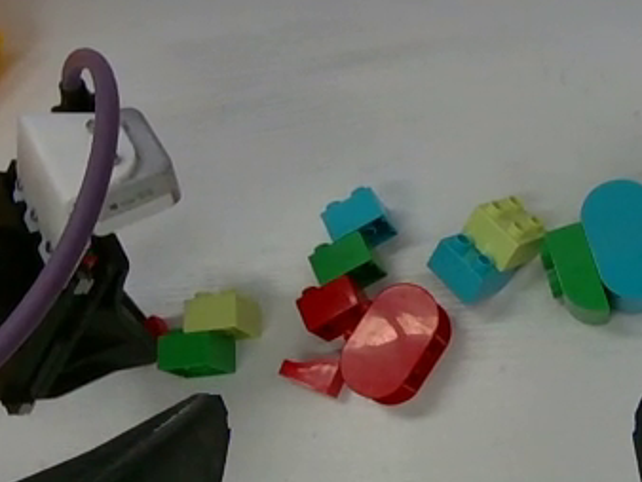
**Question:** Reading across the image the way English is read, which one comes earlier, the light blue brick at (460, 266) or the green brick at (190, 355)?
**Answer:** The green brick.

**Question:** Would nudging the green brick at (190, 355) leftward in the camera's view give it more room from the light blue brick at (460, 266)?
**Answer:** Yes.

